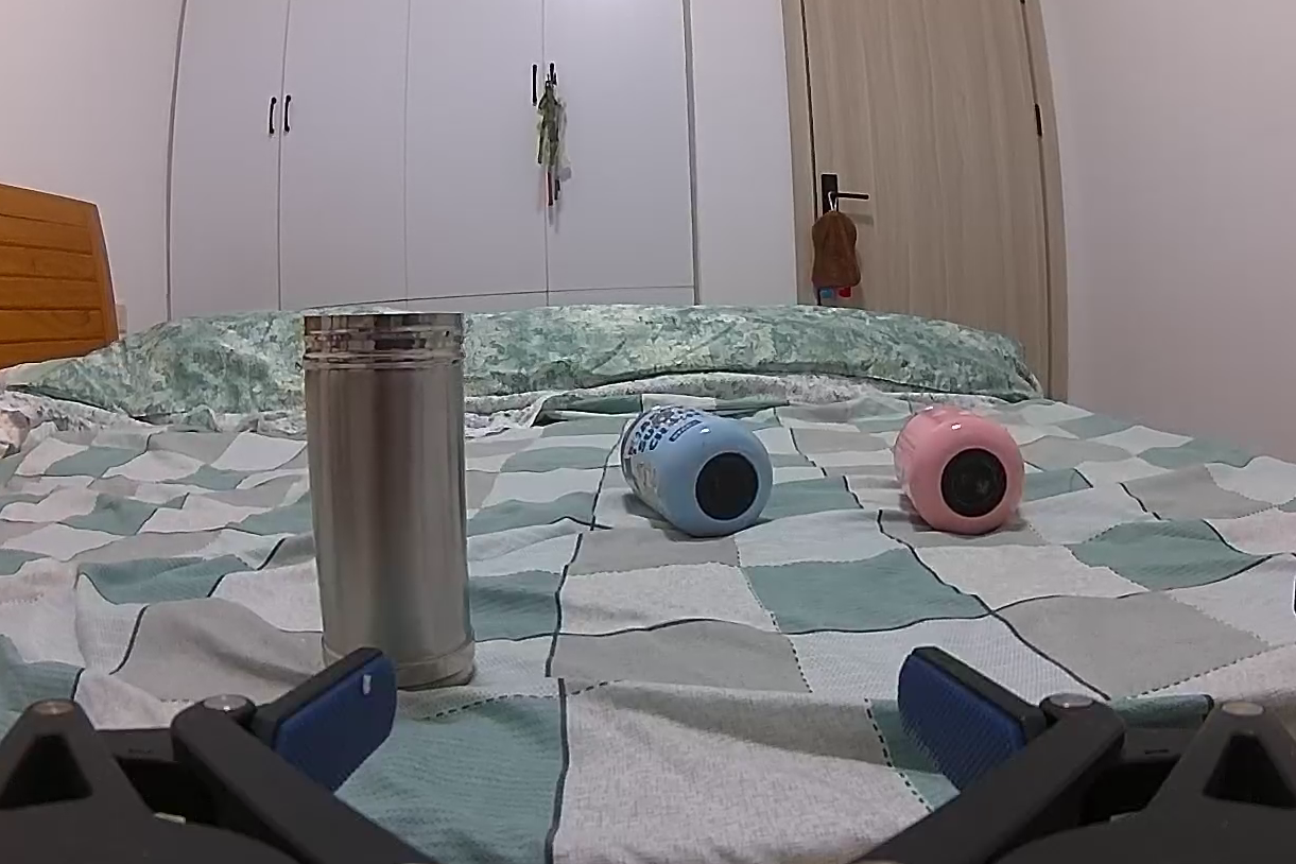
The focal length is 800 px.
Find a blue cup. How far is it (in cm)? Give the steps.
Position in the image: (695, 468)
Edge pixels: (678, 530), (712, 413)
Size in the image = √((712 − 678)² + (530 − 413)²) = 122 px
True size ≈ 8.1 cm
Distance from the camera = focal length × true size ÷ size in the image = 800 × 8.1 ÷ 122 = 53.1 cm
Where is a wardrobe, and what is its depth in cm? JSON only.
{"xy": [441, 68], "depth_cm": 216.0}
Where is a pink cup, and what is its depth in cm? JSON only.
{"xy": [960, 468], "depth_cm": 49.1}
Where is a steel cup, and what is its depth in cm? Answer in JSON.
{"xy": [391, 496], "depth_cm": 27.8}
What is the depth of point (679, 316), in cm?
121.4
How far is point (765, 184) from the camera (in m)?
2.255
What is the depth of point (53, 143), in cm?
155.1
